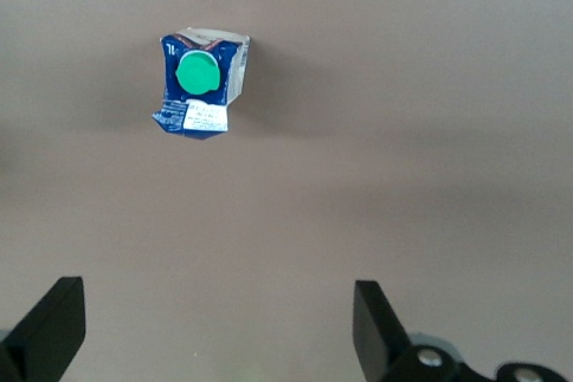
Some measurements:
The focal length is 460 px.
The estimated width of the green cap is 0.03 m.
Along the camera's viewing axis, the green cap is 0.36 m out.
